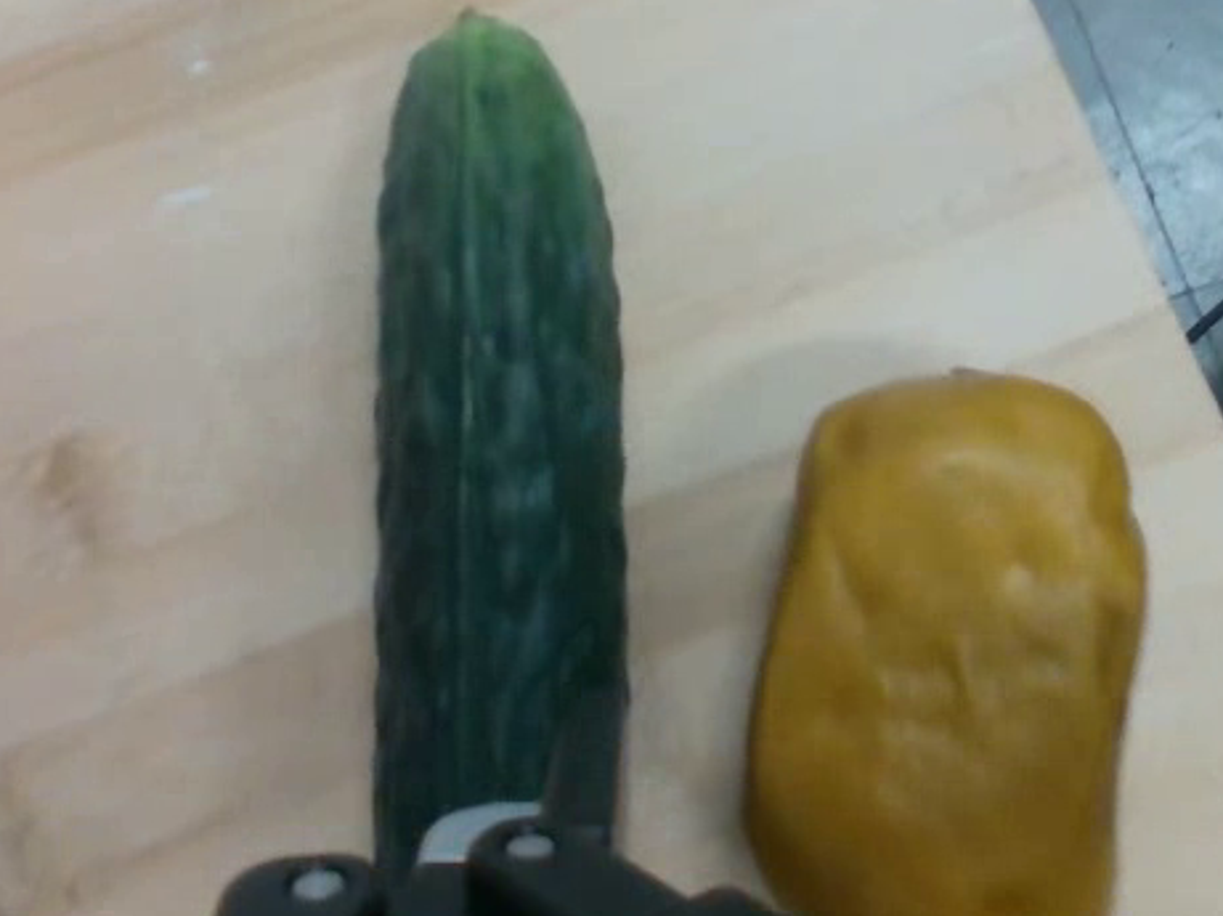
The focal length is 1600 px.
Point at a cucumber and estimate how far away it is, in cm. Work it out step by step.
Location: (500, 418)
Endpoints: (378, 438), (622, 438)
Apparent size = 622 − 378 = 244 px
True size ≈ 3.6 cm
Depth = focal length × true size ÷ apparent size = 1600 × 3.6 ÷ 244 = 23.6 cm
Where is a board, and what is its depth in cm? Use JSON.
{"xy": [128, 497], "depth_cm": 28.0}
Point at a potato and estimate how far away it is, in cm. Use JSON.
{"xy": [948, 657], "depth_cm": 21.8}
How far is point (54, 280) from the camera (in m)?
0.288
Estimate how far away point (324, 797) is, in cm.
26.8
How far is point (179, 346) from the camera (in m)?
0.285
